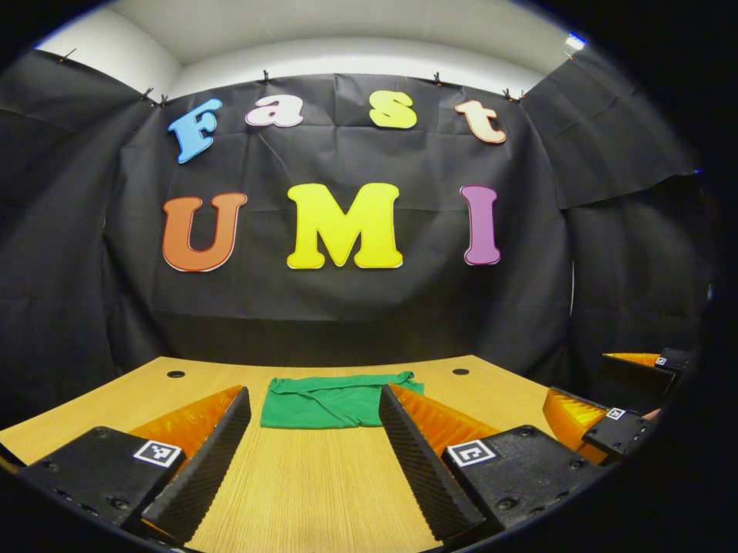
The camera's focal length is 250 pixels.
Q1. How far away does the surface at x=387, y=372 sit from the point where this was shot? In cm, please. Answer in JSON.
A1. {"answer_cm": 66.5}

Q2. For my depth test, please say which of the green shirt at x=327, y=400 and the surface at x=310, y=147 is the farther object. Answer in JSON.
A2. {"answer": "surface at x=310, y=147"}

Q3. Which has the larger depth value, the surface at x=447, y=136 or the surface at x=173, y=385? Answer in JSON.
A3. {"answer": "surface at x=447, y=136"}

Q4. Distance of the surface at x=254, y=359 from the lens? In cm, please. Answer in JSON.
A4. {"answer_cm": 63.4}

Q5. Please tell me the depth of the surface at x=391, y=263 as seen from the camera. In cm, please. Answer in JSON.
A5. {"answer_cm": 73.2}

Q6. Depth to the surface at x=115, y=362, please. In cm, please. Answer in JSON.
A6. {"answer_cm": 46.8}

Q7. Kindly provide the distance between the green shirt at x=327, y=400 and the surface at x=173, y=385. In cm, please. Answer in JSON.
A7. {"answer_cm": 39.3}

